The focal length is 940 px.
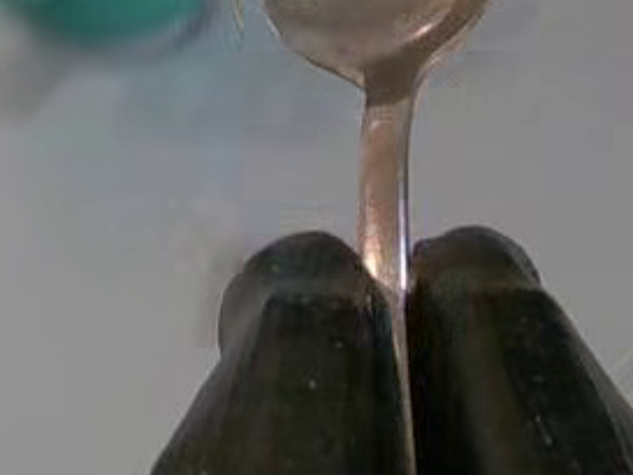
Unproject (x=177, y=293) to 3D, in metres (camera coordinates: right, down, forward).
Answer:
(-0.029, 0.011, 0.191)

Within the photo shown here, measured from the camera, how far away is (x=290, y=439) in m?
0.06

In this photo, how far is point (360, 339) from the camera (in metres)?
0.07

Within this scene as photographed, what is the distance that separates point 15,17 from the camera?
294 mm

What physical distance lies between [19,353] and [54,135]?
80 mm

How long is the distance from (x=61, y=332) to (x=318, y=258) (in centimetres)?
10.6

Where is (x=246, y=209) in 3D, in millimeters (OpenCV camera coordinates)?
(-16, -7, 215)

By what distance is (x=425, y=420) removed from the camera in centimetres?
7.5

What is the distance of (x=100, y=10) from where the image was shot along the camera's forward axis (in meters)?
0.26

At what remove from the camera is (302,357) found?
0.07 m

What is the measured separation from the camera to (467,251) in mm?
91

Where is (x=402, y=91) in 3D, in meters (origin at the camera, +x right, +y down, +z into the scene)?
(0.011, -0.019, 0.122)

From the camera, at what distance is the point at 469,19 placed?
11.9 cm

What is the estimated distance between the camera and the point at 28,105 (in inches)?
9.90
